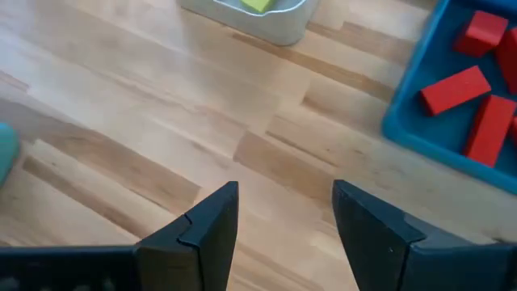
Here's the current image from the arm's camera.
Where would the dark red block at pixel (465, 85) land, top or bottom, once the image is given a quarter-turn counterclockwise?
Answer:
Top
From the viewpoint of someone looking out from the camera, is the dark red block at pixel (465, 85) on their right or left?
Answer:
Right
